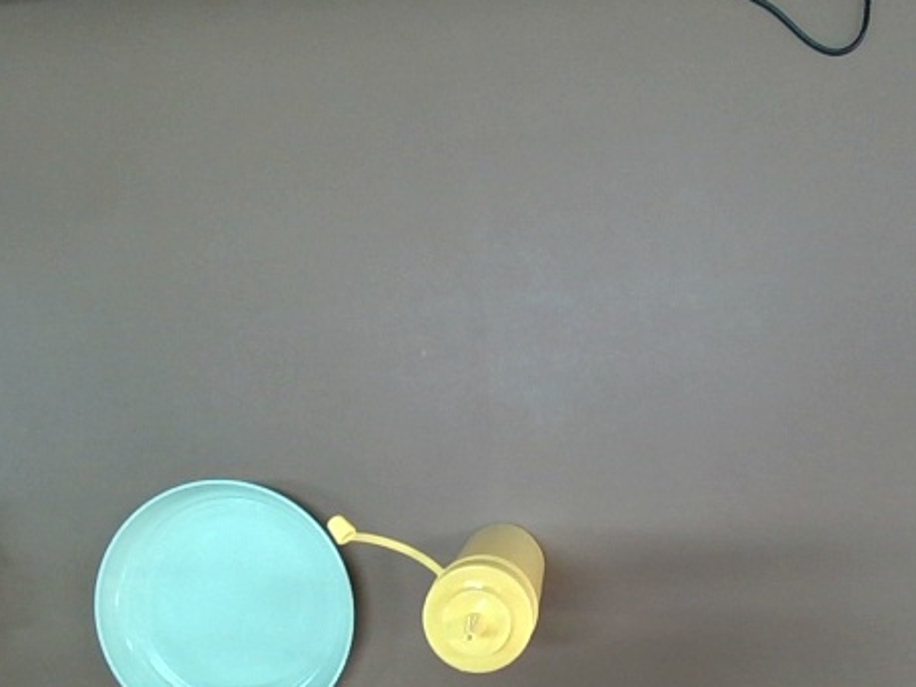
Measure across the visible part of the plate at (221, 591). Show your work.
True size ~ 19.6 cm
Opposite edges: (95, 608), (352, 608)
Apparent size = 352 - 95 = 257 px
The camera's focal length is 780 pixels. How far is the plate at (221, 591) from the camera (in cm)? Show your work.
Depth = focal length * true size / apparent size = 780 * 19.6 / 257 = 59.5 cm
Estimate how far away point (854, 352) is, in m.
0.57
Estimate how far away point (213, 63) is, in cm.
58.1
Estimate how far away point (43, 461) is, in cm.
60.4
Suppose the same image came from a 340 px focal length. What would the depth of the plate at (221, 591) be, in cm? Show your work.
Depth = focal length * true size / apparent size = 340 * 19.6 / 257 = 25.9 cm
